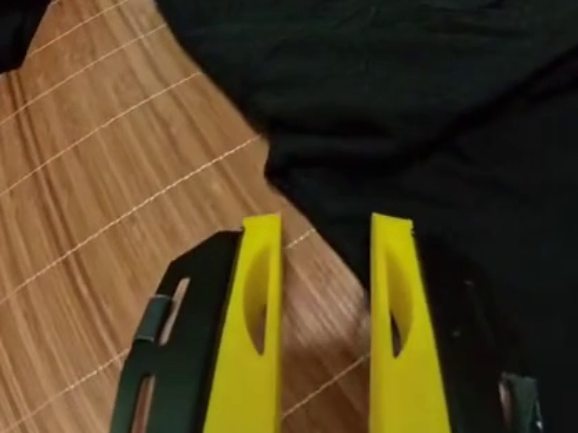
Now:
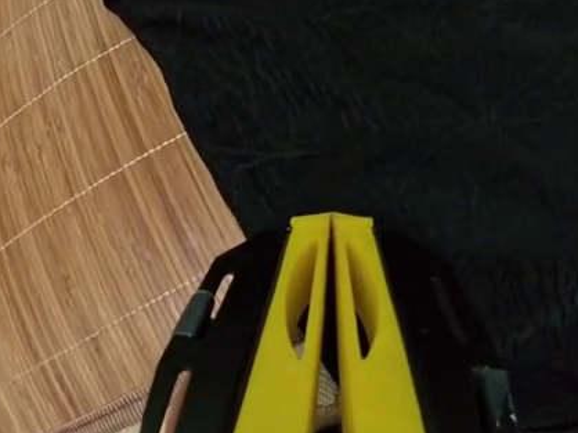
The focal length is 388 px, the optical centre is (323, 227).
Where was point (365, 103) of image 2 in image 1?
[544, 289]
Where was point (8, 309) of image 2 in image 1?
out of view
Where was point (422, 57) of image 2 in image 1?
[573, 239]
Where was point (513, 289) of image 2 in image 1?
out of view
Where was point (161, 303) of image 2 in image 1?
out of view
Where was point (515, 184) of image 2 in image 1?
out of view
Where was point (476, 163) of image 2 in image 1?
out of view
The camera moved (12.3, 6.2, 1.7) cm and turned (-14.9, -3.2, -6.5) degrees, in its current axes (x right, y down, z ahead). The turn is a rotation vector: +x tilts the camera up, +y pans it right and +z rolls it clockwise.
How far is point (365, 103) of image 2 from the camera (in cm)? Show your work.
In image 1: (544, 289)
Lens distortion: too large to triangulate
Depth ≈ 19.3 cm
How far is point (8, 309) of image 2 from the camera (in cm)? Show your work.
In image 1: out of view, so can't triangulate
Depth ≈ 18.8 cm
